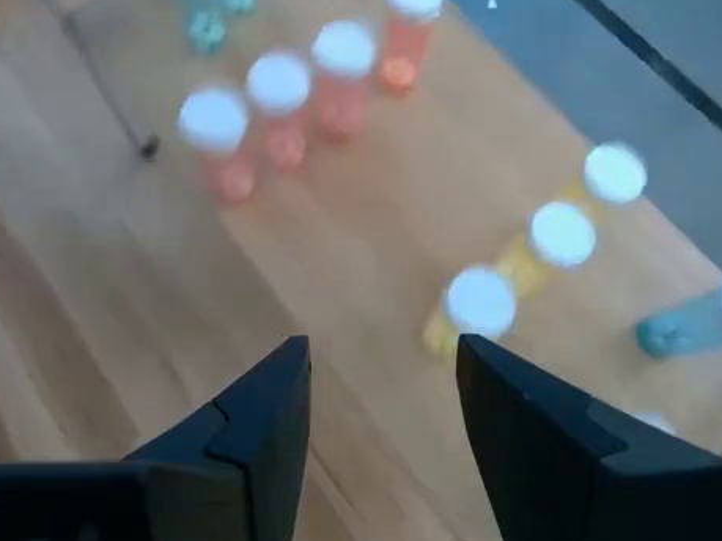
Give me the depth of pixel (46, 167).
~41.5 cm
Give me the depth of pixel (472, 57).
~31.0 cm
Give me the depth of pixel (246, 357).
~38.1 cm
Give me the depth of pixel (640, 25).
~173.9 cm
Give me the depth of pixel (228, 425).
~6.6 cm
Give me the depth of pixel (475, 343).
~10.1 cm
